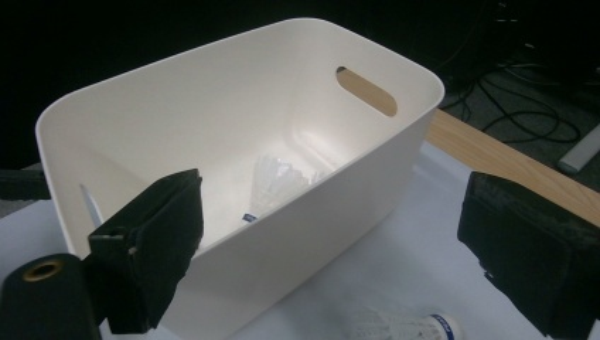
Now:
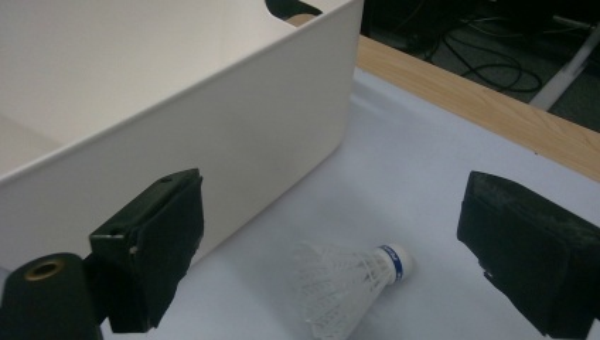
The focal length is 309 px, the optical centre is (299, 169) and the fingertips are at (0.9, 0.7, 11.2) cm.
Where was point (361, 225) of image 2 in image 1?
[412, 290]
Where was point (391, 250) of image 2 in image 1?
[443, 320]
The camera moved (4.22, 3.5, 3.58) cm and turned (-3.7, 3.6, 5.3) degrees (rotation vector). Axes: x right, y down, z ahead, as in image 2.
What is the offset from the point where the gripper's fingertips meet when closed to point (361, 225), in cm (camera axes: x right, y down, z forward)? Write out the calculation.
In image 1: (412, 290)
Lens distortion: small
With the camera's turn undone = (412, 290) rotated by (3.7, -3.6, -5.3) degrees = (398, 256)
Shift in x = 398 − 361 = 37 px
Pixels from centre = 398 − 299 = 99 px
Depth = (focal length × move right − pixels from centre × move ahead) ÷ shift = (309 × 4.22 − 99 × 3.58) ÷ 37 = (1303.98 − 354.42) ÷ 37 = 949.56 ÷ 37 = 25.7 cm
Right of the camera = (x − centre x) × depth ÷ focal length = (361 − 299) × 25.7 ÷ 309 = 5.2 cm
Down from the camera = (y − centre y) × depth ÷ focal length = (225 − 169) × 25.7 ÷ 309 = 4.7 cm
From the fingertips = (right, down, depth) − fingertips = (5.2, 4.7, 25.7) − (0.9, 0.7, 11.2) = (4.3, 4.0, 14.5) cm
Between the fingers? no
